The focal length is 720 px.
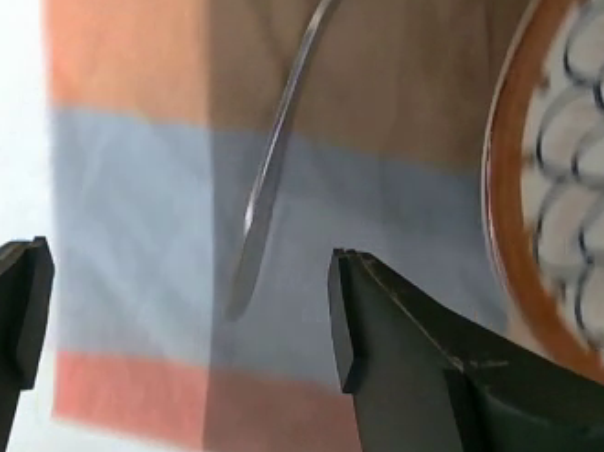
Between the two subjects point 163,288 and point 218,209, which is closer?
point 218,209

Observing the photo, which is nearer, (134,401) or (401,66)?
(401,66)

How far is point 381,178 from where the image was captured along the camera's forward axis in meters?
0.23

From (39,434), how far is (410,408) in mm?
282

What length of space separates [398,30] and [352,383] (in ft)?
0.34

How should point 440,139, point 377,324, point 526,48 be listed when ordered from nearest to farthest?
point 377,324, point 526,48, point 440,139

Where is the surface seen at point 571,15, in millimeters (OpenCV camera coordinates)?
(62, -49, 171)

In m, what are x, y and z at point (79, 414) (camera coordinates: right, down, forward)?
(-0.090, 0.076, 0.287)

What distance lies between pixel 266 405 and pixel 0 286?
0.579 ft

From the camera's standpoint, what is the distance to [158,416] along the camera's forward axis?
0.941 ft

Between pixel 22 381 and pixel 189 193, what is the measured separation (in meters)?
0.11

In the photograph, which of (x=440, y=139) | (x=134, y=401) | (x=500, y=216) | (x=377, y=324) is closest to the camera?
(x=377, y=324)

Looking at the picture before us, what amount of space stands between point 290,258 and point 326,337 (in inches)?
1.38

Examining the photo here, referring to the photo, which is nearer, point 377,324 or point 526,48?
point 377,324

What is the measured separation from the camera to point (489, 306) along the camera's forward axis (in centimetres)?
24.5

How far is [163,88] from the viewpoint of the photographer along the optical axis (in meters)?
0.22

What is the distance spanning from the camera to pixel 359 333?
0.444 feet

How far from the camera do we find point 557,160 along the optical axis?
19.9 cm

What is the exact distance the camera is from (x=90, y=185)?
24.7 cm

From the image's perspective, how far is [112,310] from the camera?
271 millimetres

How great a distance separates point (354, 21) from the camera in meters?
0.20

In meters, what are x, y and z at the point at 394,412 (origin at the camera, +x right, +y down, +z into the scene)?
(0.013, 0.027, 0.110)

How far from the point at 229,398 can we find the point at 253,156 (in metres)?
0.10
